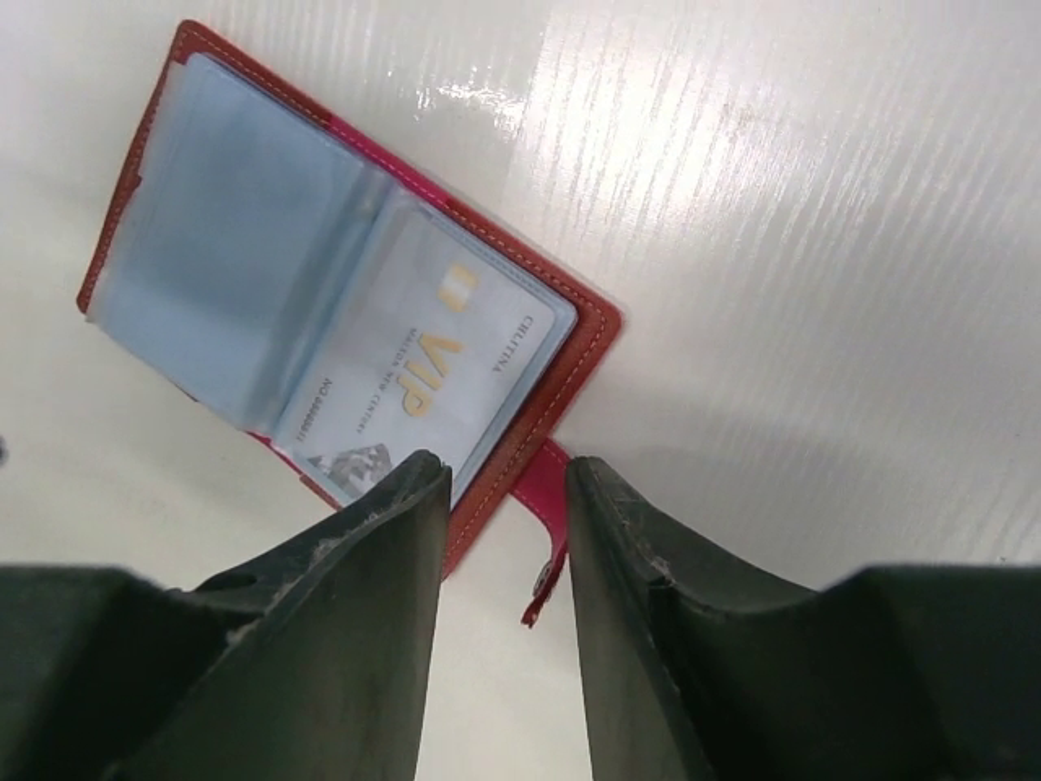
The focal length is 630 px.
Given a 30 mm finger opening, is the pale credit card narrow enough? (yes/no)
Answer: no
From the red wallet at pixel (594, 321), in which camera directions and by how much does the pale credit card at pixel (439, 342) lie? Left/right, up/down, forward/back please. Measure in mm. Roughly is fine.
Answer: left: 42, down: 5, forward: 9
